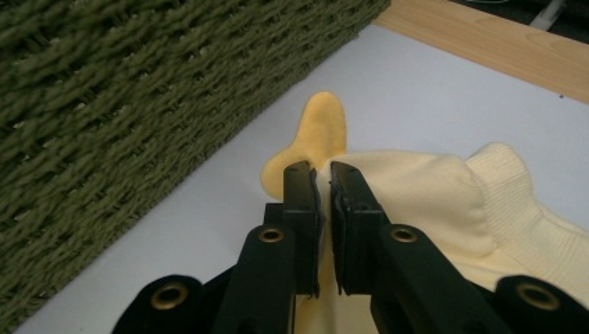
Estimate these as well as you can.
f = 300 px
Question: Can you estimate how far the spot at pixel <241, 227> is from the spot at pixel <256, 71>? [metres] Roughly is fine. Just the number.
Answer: 0.09

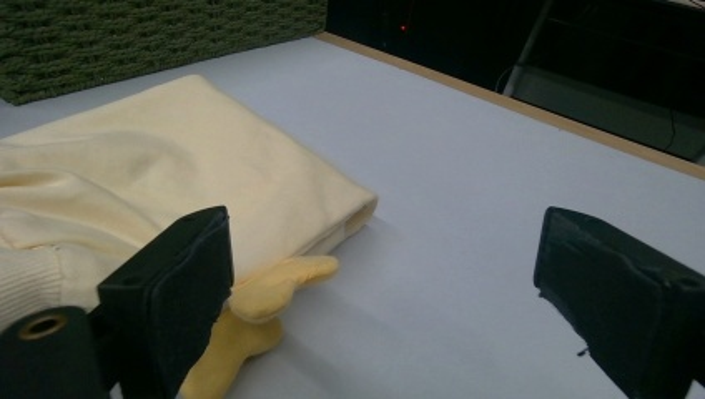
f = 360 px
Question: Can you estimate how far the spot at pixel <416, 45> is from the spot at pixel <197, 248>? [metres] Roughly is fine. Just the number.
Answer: 2.05

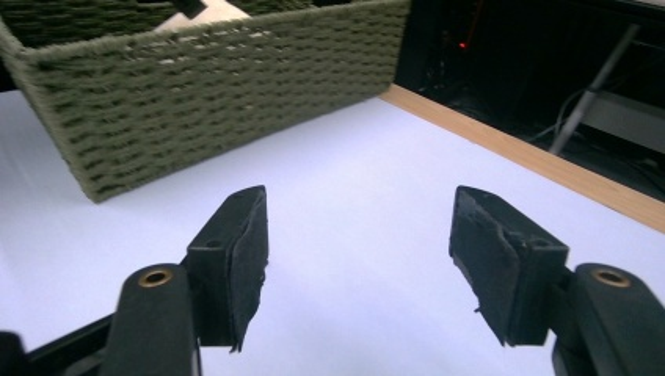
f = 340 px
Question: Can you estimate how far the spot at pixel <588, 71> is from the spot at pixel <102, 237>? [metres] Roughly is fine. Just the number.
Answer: 1.71

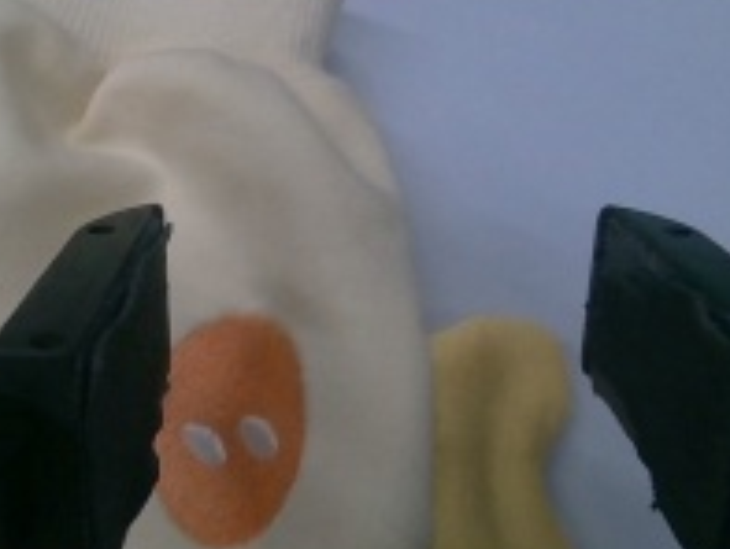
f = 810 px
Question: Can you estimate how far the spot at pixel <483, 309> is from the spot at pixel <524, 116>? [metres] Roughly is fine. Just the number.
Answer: 0.04

